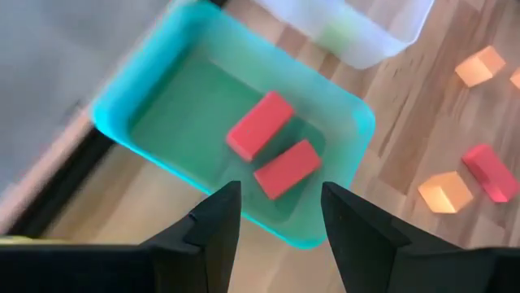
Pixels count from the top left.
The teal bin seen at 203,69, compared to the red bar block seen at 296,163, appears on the left side in the image.
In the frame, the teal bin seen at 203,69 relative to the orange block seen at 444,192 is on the left.
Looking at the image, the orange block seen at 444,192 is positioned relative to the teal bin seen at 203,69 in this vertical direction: down.
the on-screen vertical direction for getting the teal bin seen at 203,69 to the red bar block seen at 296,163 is down
